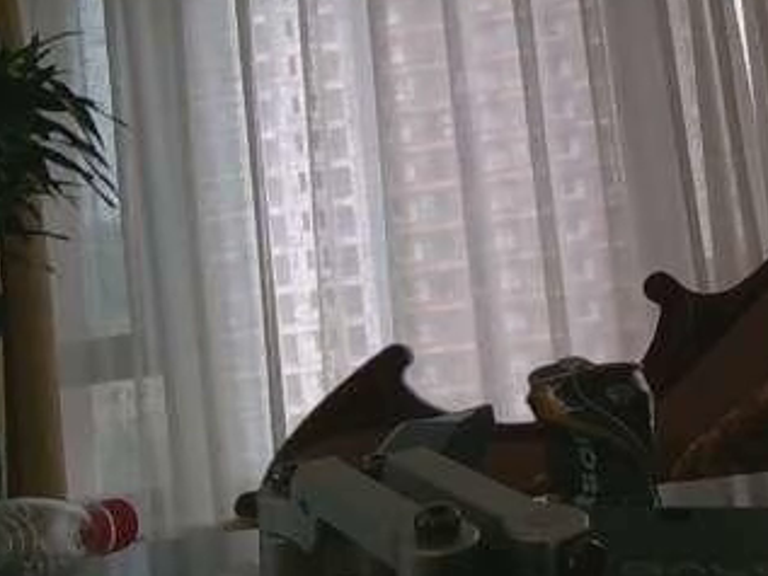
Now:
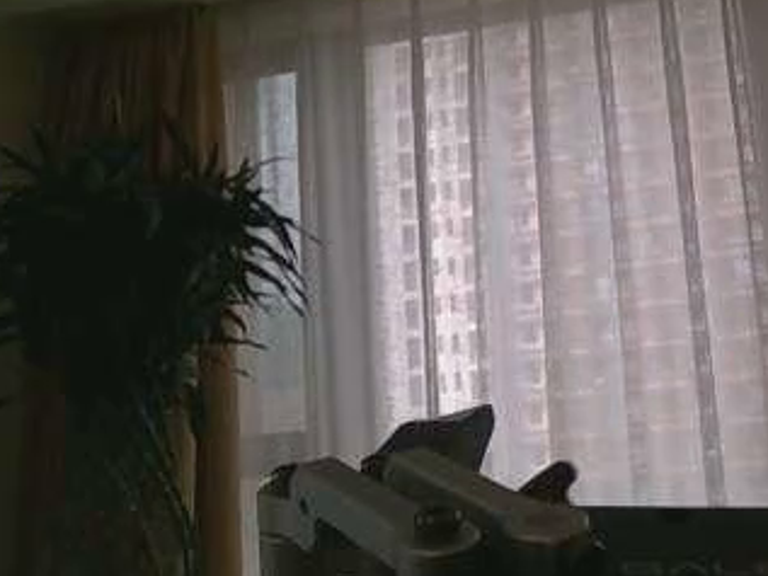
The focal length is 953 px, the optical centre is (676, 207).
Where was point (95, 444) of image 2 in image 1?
out of view
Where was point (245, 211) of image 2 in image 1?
[37, 92]
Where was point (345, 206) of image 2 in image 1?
[163, 93]
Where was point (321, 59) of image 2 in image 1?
out of view
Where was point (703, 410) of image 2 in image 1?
[550, 295]
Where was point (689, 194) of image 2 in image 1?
[533, 77]
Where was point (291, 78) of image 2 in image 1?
out of view
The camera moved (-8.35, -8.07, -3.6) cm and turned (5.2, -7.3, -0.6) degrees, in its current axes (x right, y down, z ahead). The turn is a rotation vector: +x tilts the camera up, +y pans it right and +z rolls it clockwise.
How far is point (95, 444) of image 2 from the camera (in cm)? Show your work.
In image 1: out of view, so can't triangulate
Depth by eye: about 195.7 cm
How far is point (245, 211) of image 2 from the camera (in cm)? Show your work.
In image 1: (37, 92)
Lens distortion: too large to triangulate
Depth by eye: about 212.0 cm
